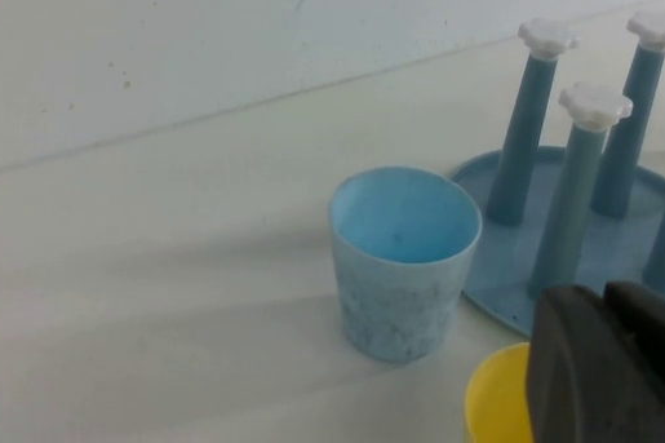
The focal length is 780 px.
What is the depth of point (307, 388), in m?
0.426
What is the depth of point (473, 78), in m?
0.698
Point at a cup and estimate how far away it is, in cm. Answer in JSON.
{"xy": [404, 224], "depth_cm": 45.3}
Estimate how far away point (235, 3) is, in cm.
59.2
